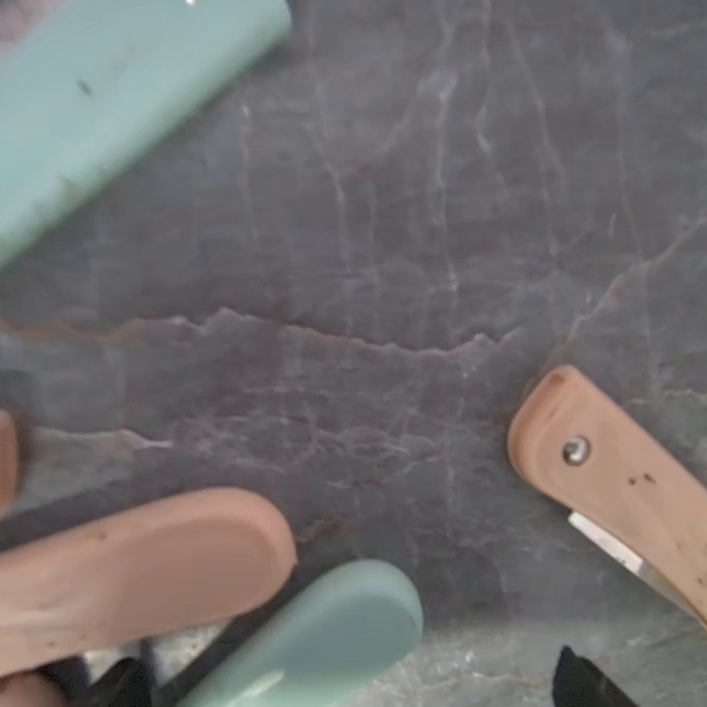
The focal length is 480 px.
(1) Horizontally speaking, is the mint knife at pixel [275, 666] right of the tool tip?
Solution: Nope
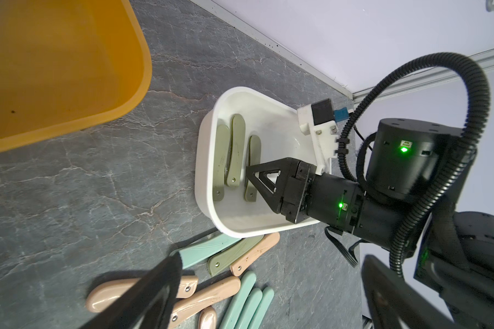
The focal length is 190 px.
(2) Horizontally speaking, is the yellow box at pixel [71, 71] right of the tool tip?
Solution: Nope
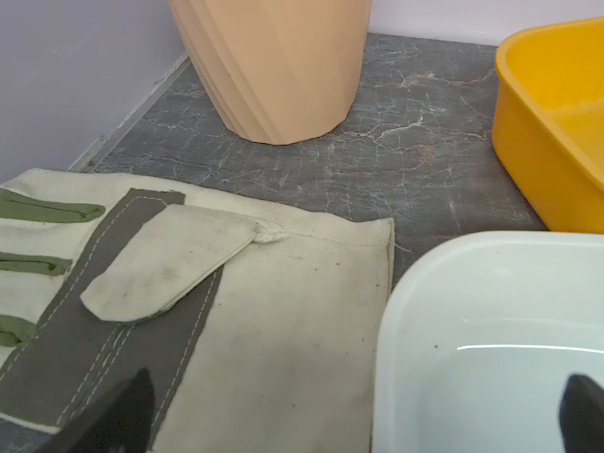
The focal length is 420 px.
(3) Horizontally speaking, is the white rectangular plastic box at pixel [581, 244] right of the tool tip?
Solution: Yep
